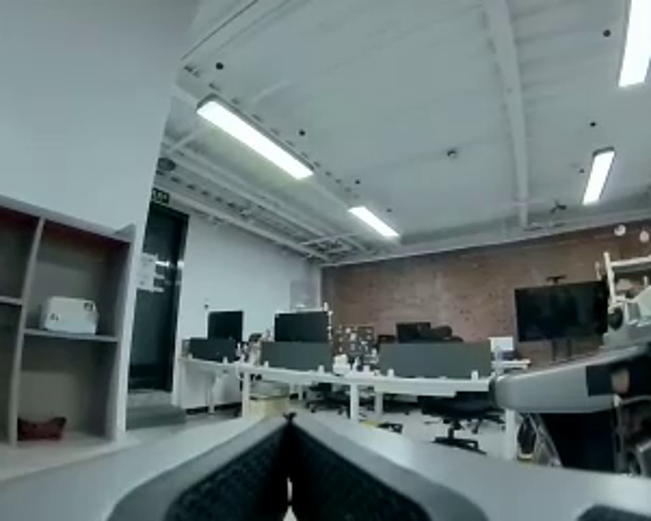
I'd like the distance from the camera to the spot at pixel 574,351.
4.07 m

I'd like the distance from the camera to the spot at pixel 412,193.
4.24 m

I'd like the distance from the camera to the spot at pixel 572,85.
2.34 m

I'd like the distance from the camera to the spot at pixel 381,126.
2.98 m

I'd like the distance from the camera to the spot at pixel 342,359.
2.91 m

